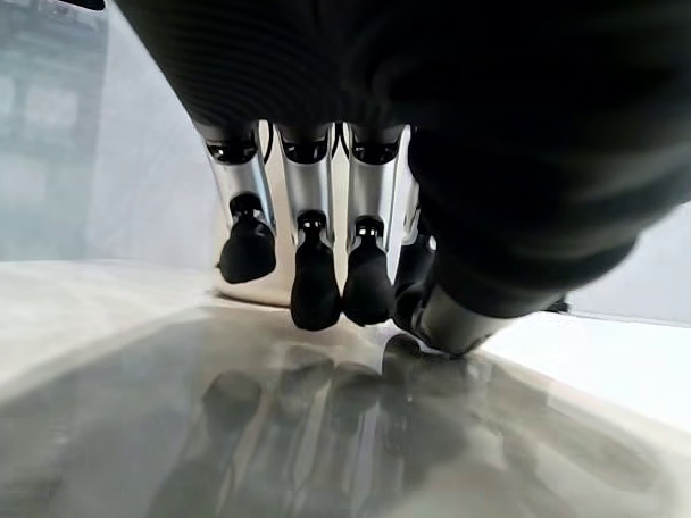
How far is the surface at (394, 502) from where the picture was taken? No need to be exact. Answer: 5 cm
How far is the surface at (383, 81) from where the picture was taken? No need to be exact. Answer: 5 cm
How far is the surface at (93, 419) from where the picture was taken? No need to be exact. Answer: 9 cm
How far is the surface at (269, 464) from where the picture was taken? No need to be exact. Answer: 7 cm
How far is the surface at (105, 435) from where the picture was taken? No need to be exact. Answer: 8 cm
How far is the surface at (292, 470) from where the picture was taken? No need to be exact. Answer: 7 cm
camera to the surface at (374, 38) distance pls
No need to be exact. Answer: 4 cm
